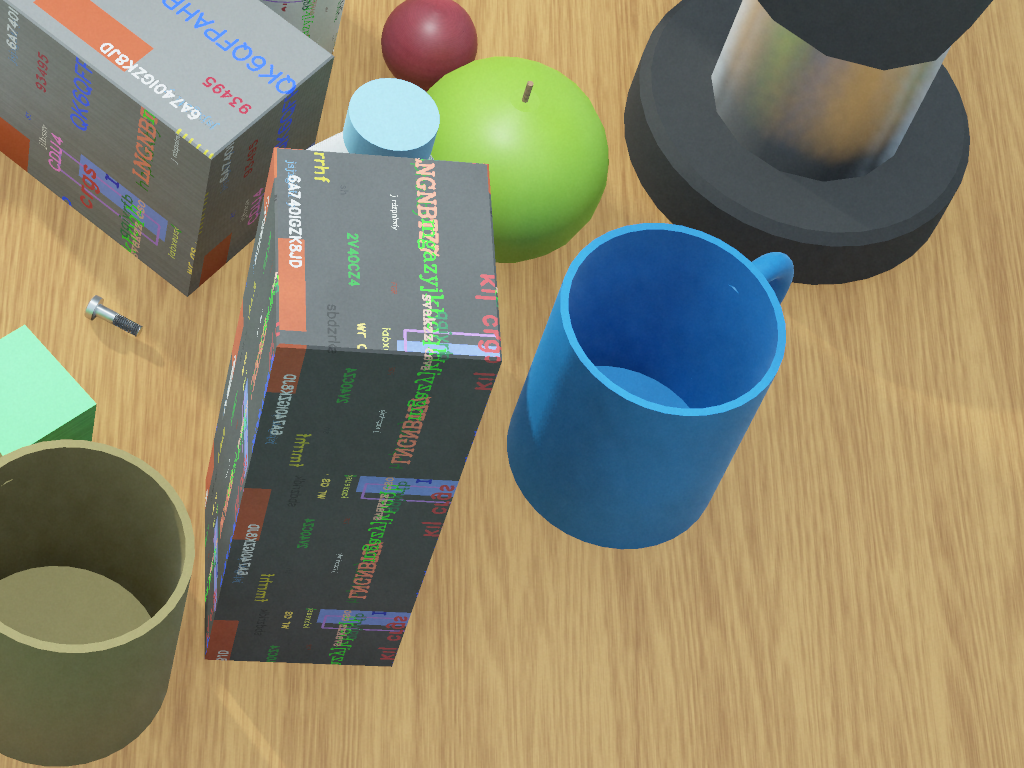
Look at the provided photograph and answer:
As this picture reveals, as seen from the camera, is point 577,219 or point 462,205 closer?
point 462,205

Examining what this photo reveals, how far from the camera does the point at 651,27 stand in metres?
1.138

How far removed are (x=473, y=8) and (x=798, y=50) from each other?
17.2 centimetres

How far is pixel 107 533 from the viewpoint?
91.2cm

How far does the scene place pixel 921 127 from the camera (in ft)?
3.579

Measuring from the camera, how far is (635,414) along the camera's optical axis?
917 millimetres

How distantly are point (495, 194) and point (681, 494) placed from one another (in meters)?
0.136

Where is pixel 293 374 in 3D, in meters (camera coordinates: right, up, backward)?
(-0.065, 0.003, -0.778)

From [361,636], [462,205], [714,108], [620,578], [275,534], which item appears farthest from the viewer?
[714,108]

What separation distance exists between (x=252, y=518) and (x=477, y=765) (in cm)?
14.2

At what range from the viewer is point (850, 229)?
1.053 metres

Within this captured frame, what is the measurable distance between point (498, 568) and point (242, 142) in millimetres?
183

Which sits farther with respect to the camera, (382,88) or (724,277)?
(724,277)

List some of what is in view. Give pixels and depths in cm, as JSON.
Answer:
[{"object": "ball", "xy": [428, 40], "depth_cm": 106.2}, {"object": "box", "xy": [347, 404], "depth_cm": 79.4}]

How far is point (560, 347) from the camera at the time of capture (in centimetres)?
92.9

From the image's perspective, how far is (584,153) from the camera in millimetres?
1008

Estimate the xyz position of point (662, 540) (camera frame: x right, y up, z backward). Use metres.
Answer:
(0.057, -0.059, -0.994)

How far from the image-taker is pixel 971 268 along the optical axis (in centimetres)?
110.1
